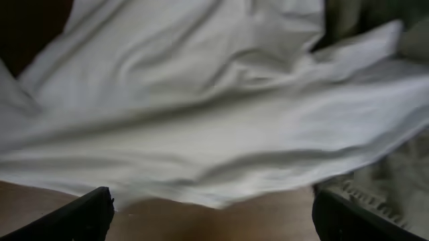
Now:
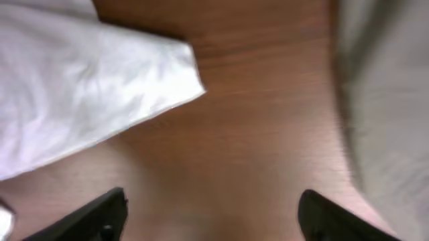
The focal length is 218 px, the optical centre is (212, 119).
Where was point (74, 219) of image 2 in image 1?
on the gripper
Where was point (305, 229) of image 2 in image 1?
on the gripper
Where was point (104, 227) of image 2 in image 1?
on the gripper
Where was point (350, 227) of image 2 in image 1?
on the gripper
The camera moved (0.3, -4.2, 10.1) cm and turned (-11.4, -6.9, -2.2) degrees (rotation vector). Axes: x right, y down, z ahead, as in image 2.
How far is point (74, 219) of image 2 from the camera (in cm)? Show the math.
Match in image 1: it moves with the camera, so can't triangulate
Estimated depth ≈ 6.4 cm
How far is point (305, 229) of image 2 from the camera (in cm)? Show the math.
Match in image 1: it moves with the camera, so can't triangulate
Estimated depth ≈ 8.8 cm
